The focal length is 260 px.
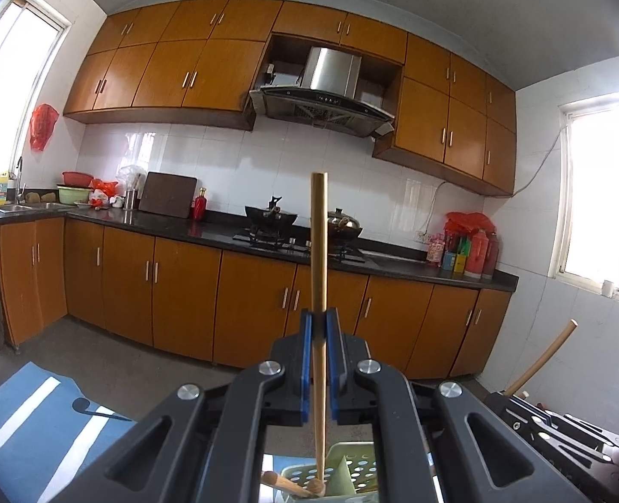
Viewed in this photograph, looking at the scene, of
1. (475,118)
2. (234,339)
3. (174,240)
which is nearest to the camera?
(174,240)

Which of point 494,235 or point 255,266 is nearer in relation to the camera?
point 255,266

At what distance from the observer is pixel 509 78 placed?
4.746 ft

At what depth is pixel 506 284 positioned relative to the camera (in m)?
1.562

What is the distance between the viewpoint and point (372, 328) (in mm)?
1431

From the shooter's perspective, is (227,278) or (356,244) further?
(356,244)

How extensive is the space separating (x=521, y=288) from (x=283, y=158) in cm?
199.2

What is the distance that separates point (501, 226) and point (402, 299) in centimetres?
120.5

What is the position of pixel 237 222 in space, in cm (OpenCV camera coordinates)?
(-51.1, -20.4, 180.4)

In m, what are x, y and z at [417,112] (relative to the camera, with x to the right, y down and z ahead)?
(0.705, -0.921, 1.459)

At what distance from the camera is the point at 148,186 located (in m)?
1.662

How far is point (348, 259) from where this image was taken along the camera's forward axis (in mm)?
1441

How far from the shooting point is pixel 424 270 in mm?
1657

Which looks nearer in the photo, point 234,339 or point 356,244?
point 234,339

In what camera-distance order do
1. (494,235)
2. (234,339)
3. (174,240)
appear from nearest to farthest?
(174,240)
(234,339)
(494,235)

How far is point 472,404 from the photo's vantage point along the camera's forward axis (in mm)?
52

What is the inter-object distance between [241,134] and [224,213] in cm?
59.5

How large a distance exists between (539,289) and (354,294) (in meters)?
1.324

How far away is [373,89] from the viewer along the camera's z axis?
1774 mm

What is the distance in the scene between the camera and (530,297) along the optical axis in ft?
4.356

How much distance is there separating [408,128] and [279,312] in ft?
4.485

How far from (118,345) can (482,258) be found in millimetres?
2576

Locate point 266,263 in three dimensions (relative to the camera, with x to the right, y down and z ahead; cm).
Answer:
(-21.6, 6.1, 131.4)
